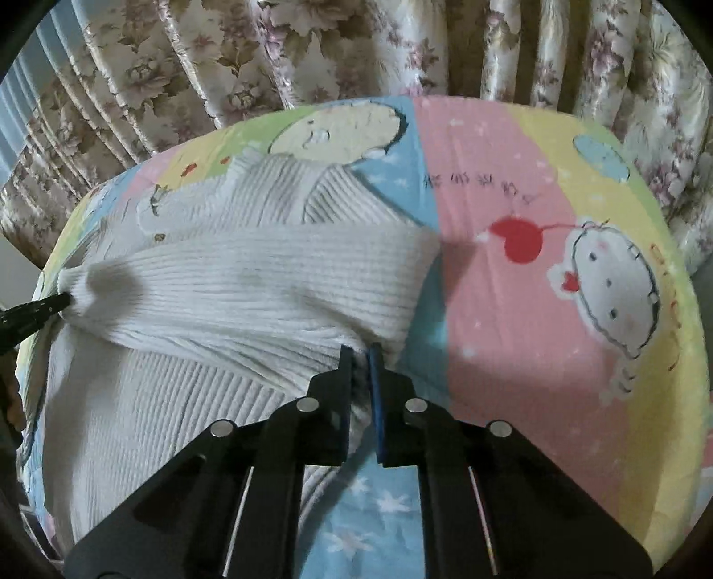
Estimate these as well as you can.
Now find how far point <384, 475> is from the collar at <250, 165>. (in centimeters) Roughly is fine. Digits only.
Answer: 24
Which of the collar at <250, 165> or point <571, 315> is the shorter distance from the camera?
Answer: point <571, 315>
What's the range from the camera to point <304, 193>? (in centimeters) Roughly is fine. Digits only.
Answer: 18
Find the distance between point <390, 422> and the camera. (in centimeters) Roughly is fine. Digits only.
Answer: 7
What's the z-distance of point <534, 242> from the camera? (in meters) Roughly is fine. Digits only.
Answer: 0.15
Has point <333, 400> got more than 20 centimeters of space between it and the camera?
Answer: no
